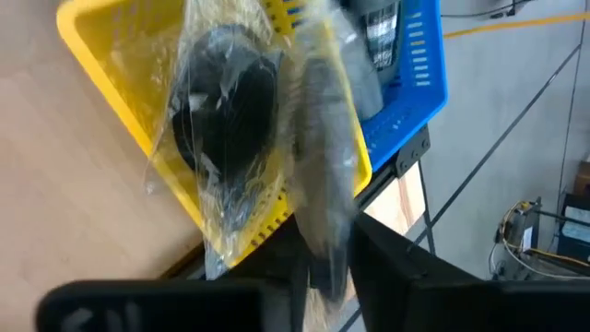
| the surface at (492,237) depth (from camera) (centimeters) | 318.4 |
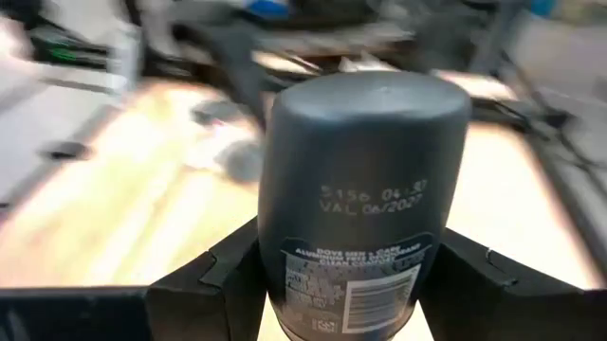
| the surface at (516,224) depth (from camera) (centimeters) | 40.4 |
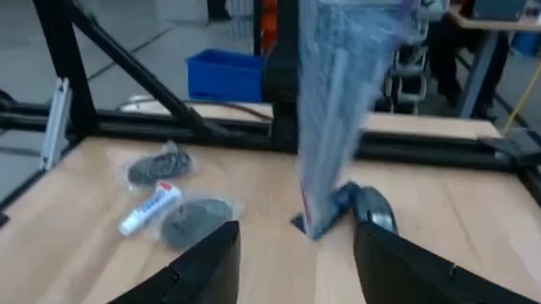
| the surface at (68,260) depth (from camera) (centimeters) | 39.8 |
